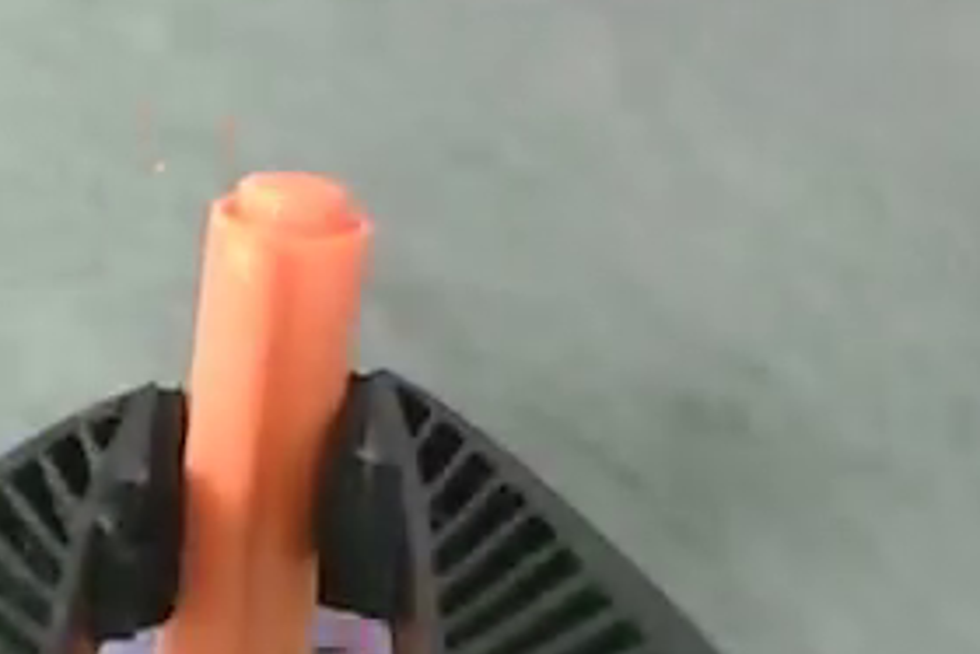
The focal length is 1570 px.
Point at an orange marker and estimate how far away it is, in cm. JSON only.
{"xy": [288, 239], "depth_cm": 11.6}
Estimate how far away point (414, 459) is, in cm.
11.9
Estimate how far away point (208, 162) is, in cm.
45.7
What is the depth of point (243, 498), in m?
0.12
